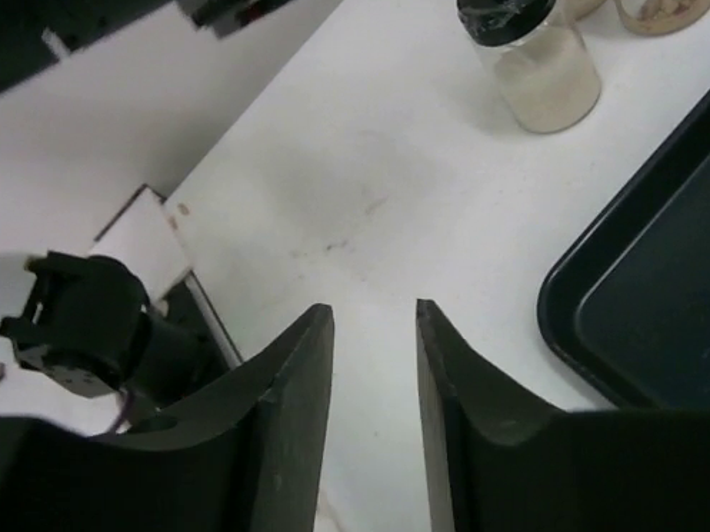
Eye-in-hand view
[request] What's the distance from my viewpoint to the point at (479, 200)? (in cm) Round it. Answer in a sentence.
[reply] From the viewpoint of this photo, the point at (479, 200) is 40 cm away.
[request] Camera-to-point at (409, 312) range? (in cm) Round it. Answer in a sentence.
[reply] The camera is separated from the point at (409, 312) by 39 cm.
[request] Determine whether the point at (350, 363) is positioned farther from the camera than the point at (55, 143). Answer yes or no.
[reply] No
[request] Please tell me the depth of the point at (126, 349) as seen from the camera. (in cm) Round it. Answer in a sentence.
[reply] The camera sees the point at (126, 349) at a depth of 41 cm.
